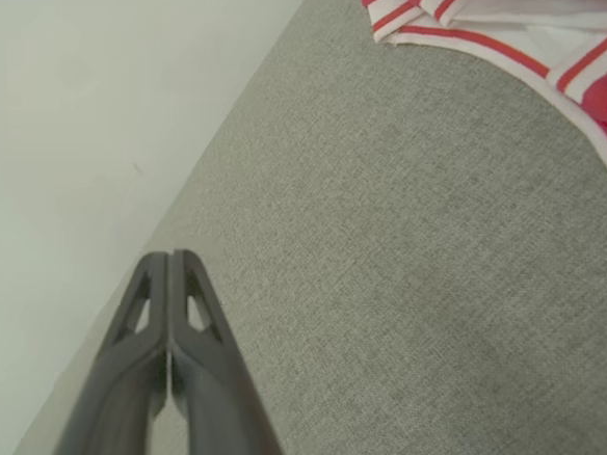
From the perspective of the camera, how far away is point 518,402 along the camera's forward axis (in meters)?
0.165

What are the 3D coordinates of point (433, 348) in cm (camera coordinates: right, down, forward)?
(4.5, 4.3, 19.1)

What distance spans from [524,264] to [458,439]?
2.38 inches

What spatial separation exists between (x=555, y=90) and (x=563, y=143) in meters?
0.019

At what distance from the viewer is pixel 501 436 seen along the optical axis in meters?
0.164

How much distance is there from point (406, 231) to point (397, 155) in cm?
4.4

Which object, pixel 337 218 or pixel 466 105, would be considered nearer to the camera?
pixel 466 105

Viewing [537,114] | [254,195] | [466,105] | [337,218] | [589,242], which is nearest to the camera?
[589,242]

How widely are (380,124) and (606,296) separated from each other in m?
0.137

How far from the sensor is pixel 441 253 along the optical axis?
0.678 ft

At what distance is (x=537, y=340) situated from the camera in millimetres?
169

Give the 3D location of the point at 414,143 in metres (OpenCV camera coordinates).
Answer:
(0.047, -0.037, 0.244)

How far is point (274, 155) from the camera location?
34.9cm

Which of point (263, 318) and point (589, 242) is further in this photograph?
point (263, 318)

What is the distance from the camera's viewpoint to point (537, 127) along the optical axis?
0.200 m

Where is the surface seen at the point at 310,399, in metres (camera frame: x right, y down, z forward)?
(0.003, 0.074, 0.222)

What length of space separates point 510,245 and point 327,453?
0.338 ft

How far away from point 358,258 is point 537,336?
0.280 feet

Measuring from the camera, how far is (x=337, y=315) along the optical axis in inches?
9.17

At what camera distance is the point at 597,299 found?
0.535 ft

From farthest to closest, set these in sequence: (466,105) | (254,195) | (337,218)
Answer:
(254,195) > (337,218) > (466,105)

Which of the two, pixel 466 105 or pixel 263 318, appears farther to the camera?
pixel 263 318

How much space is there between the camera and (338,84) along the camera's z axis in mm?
320
